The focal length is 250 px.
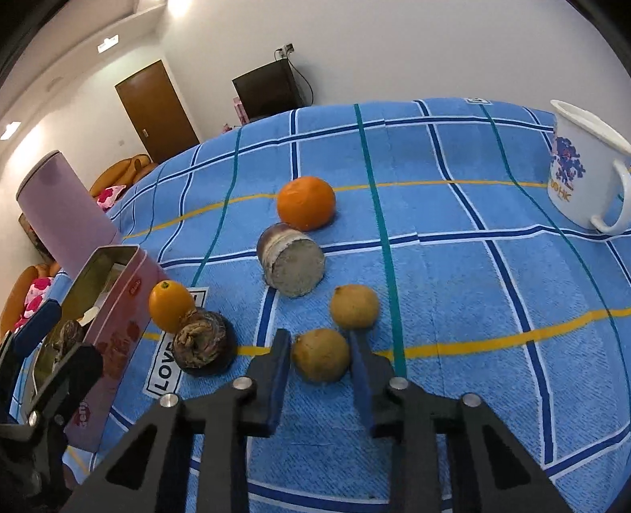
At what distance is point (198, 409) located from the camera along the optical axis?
2.47 inches

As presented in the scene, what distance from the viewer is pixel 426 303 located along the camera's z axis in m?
0.125

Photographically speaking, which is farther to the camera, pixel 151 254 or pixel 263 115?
pixel 263 115

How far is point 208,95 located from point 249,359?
3411 millimetres

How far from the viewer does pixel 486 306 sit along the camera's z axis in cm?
11.2

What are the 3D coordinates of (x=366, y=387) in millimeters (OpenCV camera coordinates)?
(18, 45, 76)

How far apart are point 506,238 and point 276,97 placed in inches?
72.48

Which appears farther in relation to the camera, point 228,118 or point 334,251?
point 228,118

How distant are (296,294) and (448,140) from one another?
0.704 ft

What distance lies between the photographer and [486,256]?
13.2 centimetres

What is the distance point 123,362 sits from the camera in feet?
0.474

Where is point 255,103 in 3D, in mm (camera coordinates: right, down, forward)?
(-494, -1274, 1717)

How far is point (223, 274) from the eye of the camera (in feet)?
0.616

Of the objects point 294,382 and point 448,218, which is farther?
point 448,218

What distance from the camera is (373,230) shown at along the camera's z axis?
17.8 cm

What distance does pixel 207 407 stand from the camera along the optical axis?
64 mm

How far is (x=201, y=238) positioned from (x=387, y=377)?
0.223 metres

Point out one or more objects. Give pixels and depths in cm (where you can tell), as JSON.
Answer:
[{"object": "dark knobbly bulb", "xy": [203, 342], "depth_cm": 12.0}, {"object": "cut purple root", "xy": [292, 263], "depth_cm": 14.3}, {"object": "white printed mug", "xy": [584, 173]}]
